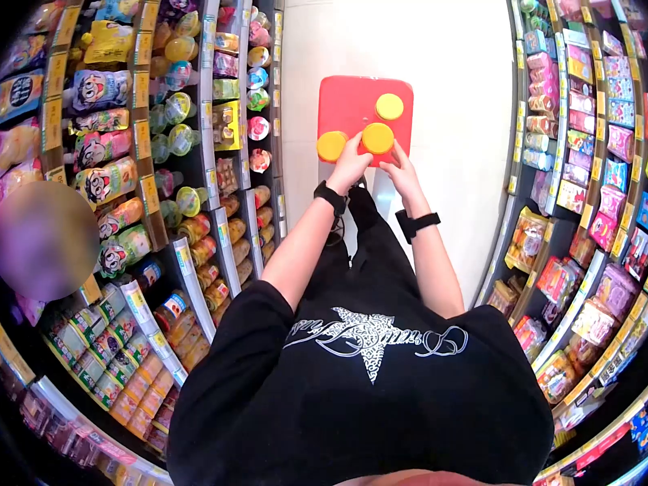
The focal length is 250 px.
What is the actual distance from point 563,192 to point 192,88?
1.42 m

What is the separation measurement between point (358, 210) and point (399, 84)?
65.7cm

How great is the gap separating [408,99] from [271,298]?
651 mm

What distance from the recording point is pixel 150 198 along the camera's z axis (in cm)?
44.2

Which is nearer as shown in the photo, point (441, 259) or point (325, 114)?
point (441, 259)

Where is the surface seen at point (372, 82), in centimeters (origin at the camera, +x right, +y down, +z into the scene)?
(13.9, -48.1, 62.2)

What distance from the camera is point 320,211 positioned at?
38.0 cm

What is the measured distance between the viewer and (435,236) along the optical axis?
1.293ft

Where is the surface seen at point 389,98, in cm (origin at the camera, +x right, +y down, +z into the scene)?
(15.1, -34.3, 50.3)

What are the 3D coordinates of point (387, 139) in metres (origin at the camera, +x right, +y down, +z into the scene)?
(0.129, -0.214, 0.472)

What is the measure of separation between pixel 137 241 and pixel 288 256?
36.7 centimetres

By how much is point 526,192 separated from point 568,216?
295mm

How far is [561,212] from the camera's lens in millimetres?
717

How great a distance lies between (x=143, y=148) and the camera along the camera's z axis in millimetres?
393

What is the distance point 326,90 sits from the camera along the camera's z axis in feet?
2.13

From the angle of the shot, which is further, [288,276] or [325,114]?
[325,114]

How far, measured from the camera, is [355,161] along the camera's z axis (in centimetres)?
41.3

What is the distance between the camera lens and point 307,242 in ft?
1.20

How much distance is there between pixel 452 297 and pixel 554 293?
91.6 centimetres

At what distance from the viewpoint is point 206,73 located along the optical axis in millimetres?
542
